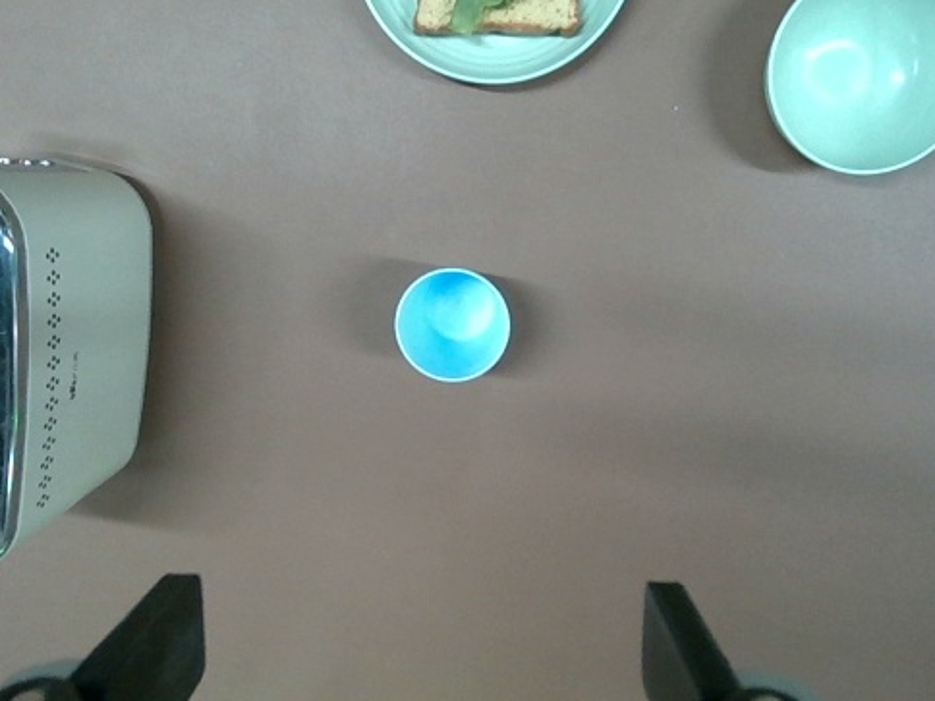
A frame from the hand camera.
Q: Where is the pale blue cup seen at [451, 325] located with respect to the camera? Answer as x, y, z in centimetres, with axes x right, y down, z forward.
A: (-1.6, -1.0, 57.9)
